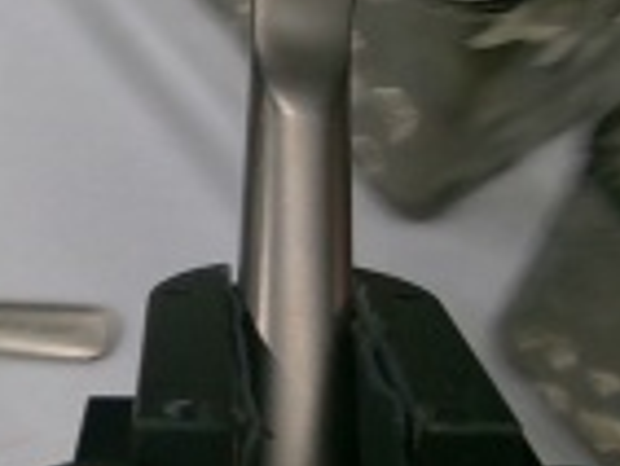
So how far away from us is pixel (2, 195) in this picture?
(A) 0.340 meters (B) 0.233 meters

(B)

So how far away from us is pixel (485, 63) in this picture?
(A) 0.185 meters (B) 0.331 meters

(A)

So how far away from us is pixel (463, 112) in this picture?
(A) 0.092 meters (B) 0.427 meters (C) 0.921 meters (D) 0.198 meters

(D)

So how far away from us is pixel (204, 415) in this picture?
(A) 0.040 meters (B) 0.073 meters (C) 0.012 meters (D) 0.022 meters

(B)

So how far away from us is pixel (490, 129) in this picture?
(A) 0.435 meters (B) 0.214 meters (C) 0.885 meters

(B)

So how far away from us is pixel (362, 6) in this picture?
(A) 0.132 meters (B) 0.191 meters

(B)

